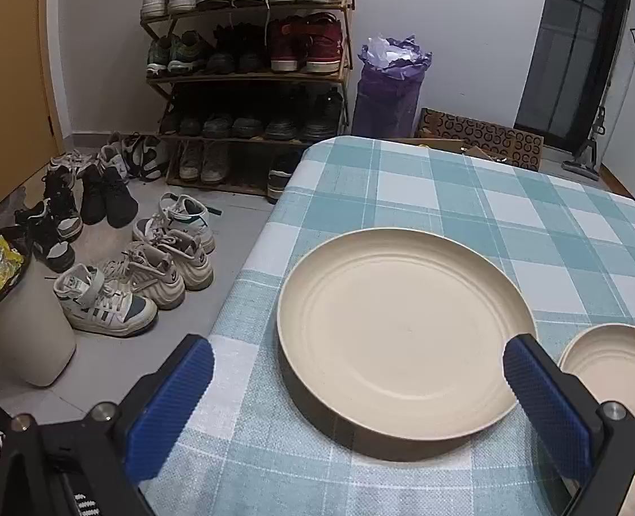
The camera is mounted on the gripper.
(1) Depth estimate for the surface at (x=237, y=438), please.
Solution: About 192 millimeters
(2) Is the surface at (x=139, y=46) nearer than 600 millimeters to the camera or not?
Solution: No
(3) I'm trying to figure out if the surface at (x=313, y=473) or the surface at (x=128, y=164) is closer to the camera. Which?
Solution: The surface at (x=313, y=473)
